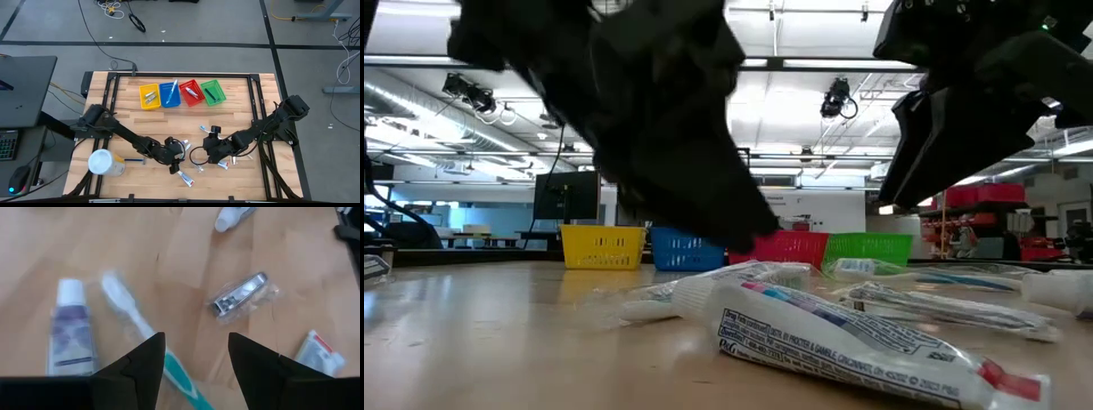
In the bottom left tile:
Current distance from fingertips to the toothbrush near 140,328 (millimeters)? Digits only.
43
